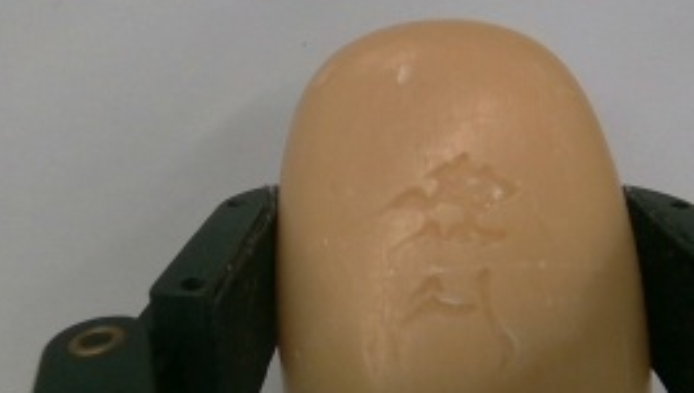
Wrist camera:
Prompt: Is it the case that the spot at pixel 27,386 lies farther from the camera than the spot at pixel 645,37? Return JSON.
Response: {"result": false}

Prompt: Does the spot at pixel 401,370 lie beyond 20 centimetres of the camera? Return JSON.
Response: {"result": false}

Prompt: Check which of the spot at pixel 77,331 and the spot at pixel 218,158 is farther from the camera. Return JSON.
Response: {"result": "spot at pixel 218,158"}

